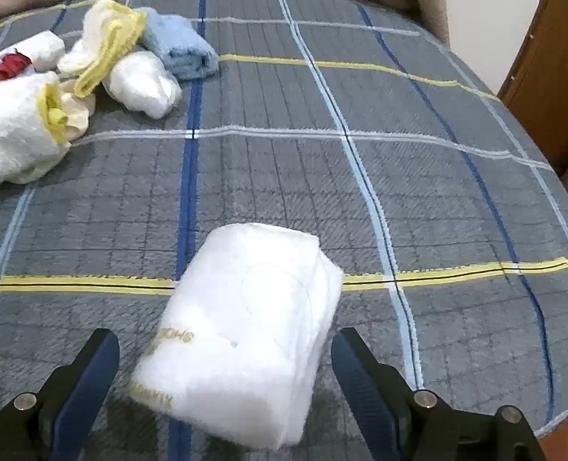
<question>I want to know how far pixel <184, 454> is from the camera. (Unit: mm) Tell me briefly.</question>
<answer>From the lens, pixel <184, 454> is about 102 millimeters away.</answer>
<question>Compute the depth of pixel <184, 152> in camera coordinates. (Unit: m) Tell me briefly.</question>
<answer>The distance between the lens and pixel <184, 152> is 0.193 meters.</answer>
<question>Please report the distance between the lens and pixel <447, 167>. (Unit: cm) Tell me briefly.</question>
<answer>The z-distance from the camera to pixel <447, 167> is 22.3 centimeters.</answer>
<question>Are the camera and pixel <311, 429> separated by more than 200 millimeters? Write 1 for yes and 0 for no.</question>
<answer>0</answer>
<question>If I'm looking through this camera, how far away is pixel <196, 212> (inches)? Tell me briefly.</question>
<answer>Looking through the camera, pixel <196, 212> is about 6.6 inches away.</answer>
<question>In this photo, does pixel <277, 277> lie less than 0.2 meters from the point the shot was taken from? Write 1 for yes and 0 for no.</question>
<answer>1</answer>
